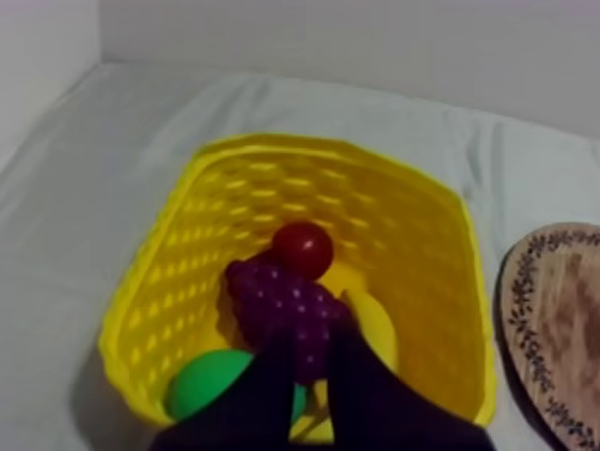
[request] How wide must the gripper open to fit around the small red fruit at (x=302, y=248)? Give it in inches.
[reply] 2 in
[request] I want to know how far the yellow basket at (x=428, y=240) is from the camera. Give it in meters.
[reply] 0.32 m
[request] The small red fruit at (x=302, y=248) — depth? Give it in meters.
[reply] 0.34 m
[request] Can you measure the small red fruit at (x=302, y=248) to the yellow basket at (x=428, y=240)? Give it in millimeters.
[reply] 91 mm
